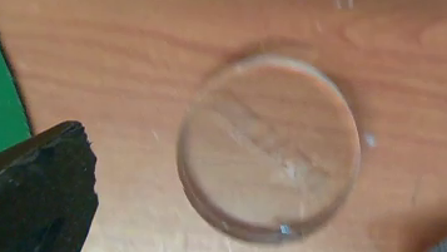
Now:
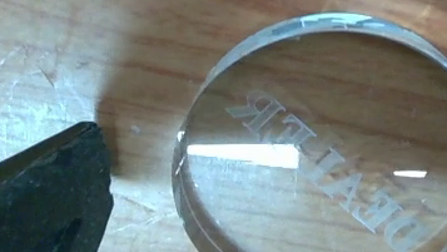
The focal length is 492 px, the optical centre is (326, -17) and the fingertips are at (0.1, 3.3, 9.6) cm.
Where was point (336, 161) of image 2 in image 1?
[269, 143]
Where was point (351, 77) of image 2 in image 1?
[276, 92]
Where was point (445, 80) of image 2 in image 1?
[330, 94]
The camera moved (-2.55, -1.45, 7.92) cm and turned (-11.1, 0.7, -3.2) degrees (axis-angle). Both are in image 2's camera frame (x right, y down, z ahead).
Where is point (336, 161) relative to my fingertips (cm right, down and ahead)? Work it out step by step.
In image 1: (269, 143)
Lens distortion: small
Corrected for the turn = (269, 143) rotated by (11.1, -0.7, 3.2) degrees = (259, 39)
Disparity in y = 39 − 161 = -122 px
Pixels from centre = 39 − (-17) = 56 px
Depth = (focal length × move down − pixels from centre × move ahead) / disparity = (492 × (-1.45) − 56 × 7.92) / (-122) = (-713.4 − 443.52) / (-122) = -1156.92 / (-122) = 9.5 cm
Right of the camera = (x − centre x) × depth / focal length = (336 − 326) × 9.5 / 492 = 0.2 cm
Down from the camera = (y − centre y) × depth / focal length = (161 − (-17)) × 9.5 / 492 = 3.4 cm
From the fingertips = (right, down, depth) − fingertips = (0.2, 3.4, 9.5) − (0.1, 3.3, 9.6) = (0.1, 0.1, -0.1) cm
Is that point where the fingertips would close? yes
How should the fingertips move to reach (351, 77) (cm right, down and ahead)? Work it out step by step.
In image 1: (276, 92)
Lens distortion: small
Corrected for the turn = (276, 92) rotated by (11.1, -0.7, 3.2) degrees = (268, -8)
Disparity in y = -8 − 77 = -85 px
Pixels from centre = -8 − (-17) = 9 px
Depth = (focal length × move down − pixels from centre × move ahead) / disparity = (492 × (-1.45) − 9 × 7.92) / (-85) = (-713.4 − 71.28) / (-85) = -784.68 / (-85) = 9.2 cm
Right of the camera = (x − centre x) × depth / focal length = (351 − 326) × 9.2 / 492 = 0.5 cm
Down from the camera = (y − centre y) × depth / focal length = (77 − (-17)) × 9.2 / 492 = 1.8 cm
From the fingertips = (right, down, depth) − fingertips = (0.5, 1.8, 9.2) − (0.1, 3.3, 9.6) = (0.4, -1.5, -0.4) cm
Is that point where the fingertips would close? maybe
